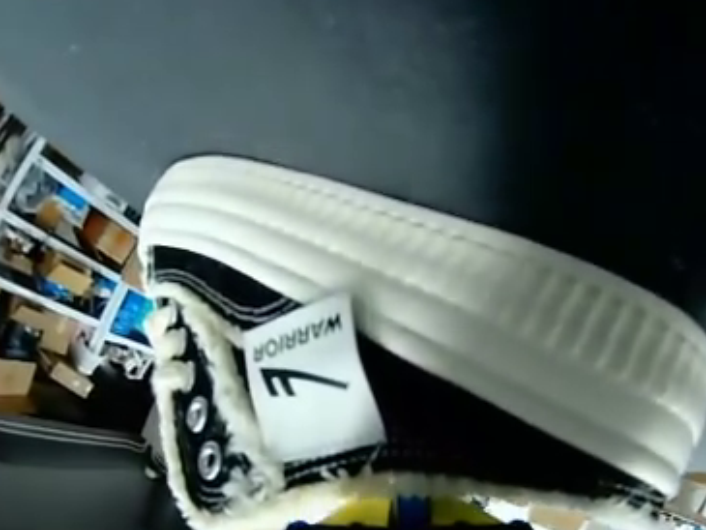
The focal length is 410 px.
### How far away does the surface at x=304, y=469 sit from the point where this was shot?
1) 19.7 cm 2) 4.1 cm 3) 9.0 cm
3)

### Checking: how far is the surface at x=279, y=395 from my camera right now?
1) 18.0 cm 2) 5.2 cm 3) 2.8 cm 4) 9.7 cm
4)

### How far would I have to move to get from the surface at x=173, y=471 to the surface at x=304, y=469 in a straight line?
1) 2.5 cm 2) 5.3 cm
2)

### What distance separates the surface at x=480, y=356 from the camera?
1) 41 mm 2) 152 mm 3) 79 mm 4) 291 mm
3)

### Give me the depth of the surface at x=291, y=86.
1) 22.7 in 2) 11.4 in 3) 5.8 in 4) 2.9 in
4)

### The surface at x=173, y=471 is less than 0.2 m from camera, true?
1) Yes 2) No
1)

